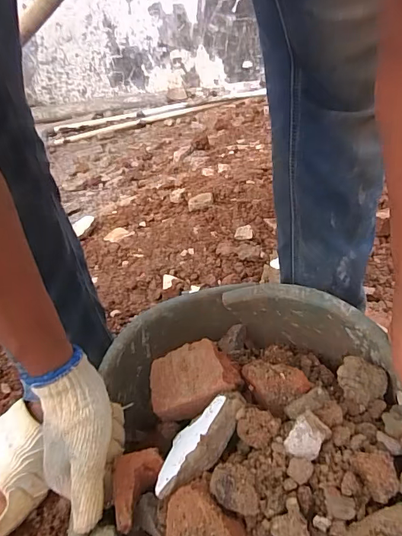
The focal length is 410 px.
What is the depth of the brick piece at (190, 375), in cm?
43.7
